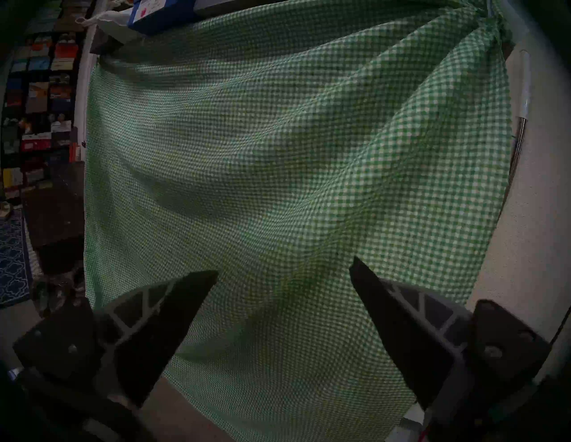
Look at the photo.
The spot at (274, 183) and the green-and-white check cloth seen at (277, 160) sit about 27 millimeters from each other.
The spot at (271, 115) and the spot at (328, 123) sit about 79 millimeters from each other.
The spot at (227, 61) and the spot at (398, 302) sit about 352 millimeters from each other.
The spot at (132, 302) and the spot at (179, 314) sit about 20 millimeters from each other.
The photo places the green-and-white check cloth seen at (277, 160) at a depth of 247 millimeters.
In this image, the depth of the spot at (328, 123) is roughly 213 millimeters.
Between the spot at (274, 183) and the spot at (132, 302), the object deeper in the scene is the spot at (274, 183).
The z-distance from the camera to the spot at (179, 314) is 86 millimeters.
